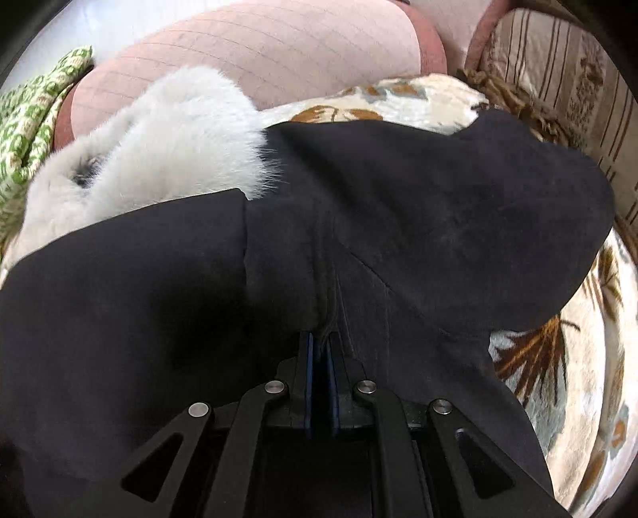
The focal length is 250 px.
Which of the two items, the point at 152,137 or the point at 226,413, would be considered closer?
the point at 226,413

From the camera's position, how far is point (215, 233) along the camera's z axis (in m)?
0.11

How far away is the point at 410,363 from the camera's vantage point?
0.340ft

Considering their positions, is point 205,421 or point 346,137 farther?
point 346,137

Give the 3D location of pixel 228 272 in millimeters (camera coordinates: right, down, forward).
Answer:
(-40, -1, 107)

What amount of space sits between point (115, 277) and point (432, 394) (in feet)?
0.52

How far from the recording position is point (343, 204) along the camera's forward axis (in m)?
0.13

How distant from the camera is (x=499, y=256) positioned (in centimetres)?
10.4

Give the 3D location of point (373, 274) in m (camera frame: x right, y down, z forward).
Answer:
(0.029, 0.000, 0.120)

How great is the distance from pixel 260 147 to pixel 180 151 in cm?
5.6

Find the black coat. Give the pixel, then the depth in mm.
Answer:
[359, 223], 127 mm

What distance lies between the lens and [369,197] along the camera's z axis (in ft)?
0.42

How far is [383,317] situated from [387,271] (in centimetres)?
2.4

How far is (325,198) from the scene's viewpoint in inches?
5.19

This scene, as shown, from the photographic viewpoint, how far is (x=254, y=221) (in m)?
0.12

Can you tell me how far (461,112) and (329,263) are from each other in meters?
0.35

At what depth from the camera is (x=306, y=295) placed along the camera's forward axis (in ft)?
0.37

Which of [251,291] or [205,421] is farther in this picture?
[251,291]
